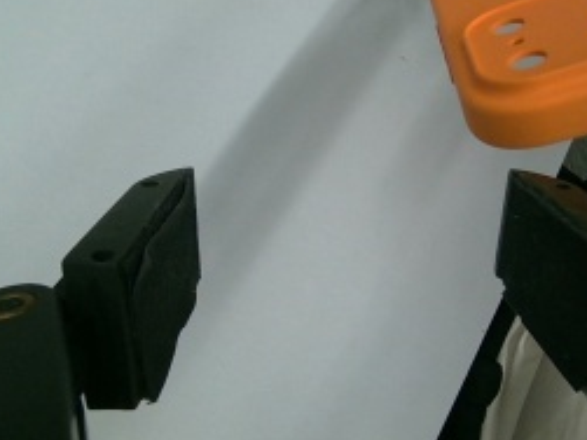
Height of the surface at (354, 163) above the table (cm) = 0.0
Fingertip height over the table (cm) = 16.4
